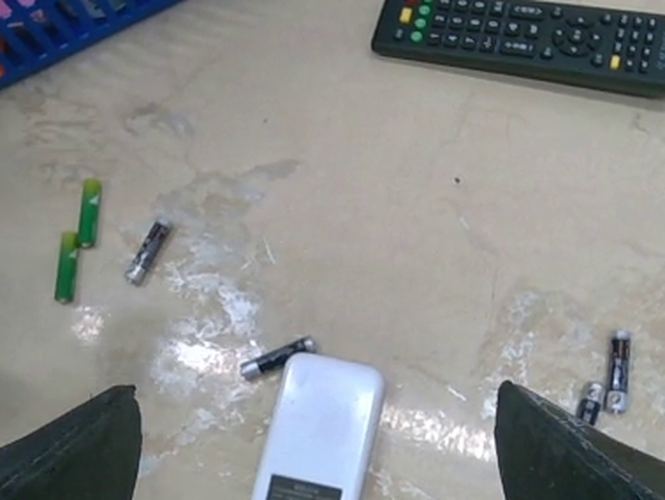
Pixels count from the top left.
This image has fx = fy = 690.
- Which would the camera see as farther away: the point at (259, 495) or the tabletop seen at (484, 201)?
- The tabletop seen at (484, 201)
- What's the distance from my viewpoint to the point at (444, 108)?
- Approximately 433 mm
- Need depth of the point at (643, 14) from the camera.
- Approximately 415 mm
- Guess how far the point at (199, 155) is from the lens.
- Approximately 439 mm
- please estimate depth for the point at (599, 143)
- Approximately 413 mm
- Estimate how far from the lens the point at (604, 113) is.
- Approximately 420 mm
